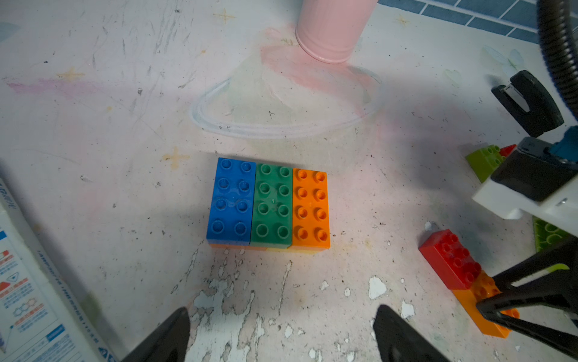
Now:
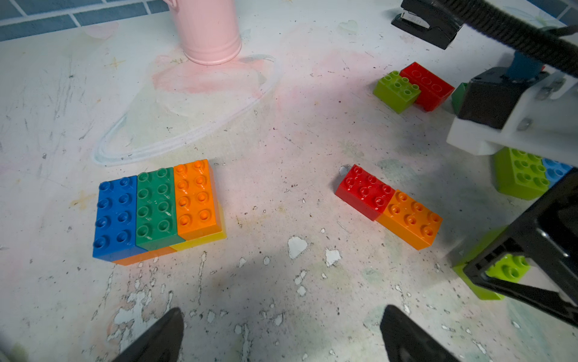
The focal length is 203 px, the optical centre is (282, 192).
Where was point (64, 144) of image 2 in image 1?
[161, 87]
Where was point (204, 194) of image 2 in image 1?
[322, 212]
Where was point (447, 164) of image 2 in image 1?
[518, 256]
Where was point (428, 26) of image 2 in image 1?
[527, 111]
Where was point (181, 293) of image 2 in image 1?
[263, 296]
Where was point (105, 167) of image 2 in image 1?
[202, 130]
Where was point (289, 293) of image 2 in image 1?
[363, 333]
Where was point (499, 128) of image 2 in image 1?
moved
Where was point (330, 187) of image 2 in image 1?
[415, 239]
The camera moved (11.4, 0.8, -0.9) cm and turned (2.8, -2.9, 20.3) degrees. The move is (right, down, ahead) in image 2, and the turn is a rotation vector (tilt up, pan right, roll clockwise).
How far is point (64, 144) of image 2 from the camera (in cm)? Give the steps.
Same point in image 1: (161, 87)
Lens distortion: small, but non-square pixels can throw off triangulation
Depth by eye: about 24.6 cm
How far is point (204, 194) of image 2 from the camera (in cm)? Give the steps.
Same point in image 1: (322, 212)
Lens distortion: small
Corrected for the turn = (322, 212) rotated by (-2.8, 2.9, -20.3) degrees = (339, 205)
Disparity in x = 339 - 204 = 135 px
Pixels from centre = 339 - 282 = 57 px
Depth = (focal length * move right - pixels from centre * move ahead) / disparity = (203 * 11.4 - 57 * (-0.9)) / 135 = (2314.2 - (-51.3)) / 135 = 2365.5 / 135 = 17.5 cm
